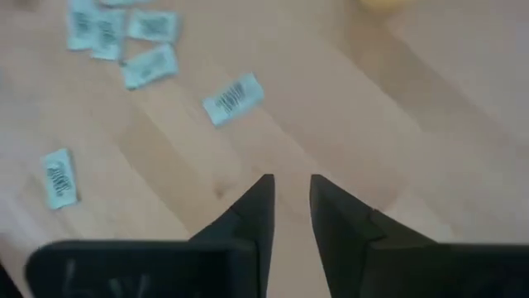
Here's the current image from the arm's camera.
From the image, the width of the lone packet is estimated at 3.2 cm.
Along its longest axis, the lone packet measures 6.1 cm.
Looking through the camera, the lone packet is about 27.4 cm away.
